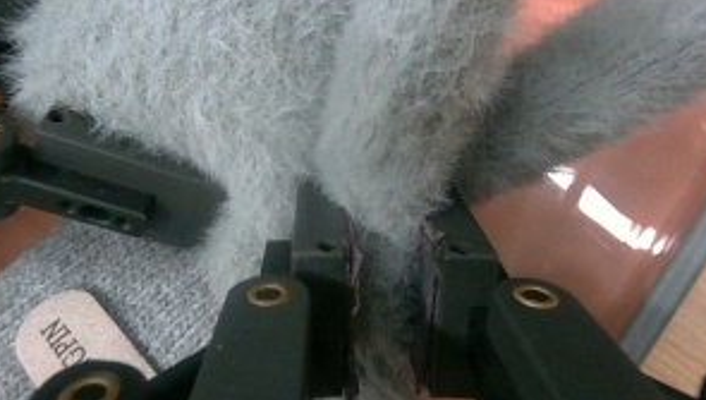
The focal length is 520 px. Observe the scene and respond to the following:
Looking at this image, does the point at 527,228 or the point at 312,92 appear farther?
the point at 527,228

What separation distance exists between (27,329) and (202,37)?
0.243 ft

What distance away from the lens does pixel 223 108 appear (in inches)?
3.68

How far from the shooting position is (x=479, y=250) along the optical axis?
0.249 feet

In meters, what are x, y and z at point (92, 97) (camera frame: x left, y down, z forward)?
(0.047, -0.019, 0.091)

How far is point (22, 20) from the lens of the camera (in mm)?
101

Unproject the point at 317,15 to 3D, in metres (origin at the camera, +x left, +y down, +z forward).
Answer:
(0.006, -0.032, 0.090)

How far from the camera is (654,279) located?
0.561 ft

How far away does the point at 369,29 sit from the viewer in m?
0.07

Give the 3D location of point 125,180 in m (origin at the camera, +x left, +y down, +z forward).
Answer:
(0.045, -0.004, 0.100)

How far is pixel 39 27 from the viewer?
0.09 metres

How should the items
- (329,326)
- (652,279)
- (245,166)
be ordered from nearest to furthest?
(329,326), (245,166), (652,279)

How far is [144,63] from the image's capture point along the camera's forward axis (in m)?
0.09

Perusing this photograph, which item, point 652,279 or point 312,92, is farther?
point 652,279

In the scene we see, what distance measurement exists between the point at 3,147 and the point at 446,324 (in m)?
0.08

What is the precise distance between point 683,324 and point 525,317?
0.13m

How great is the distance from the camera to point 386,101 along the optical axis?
7.7 cm

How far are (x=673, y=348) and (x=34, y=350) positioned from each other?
17.3 centimetres

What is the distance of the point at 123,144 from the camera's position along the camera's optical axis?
9.3 centimetres

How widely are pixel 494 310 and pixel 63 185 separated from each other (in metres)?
0.08

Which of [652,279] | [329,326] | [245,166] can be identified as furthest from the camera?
[652,279]

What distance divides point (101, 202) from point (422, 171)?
0.202 feet

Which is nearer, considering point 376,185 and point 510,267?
point 376,185
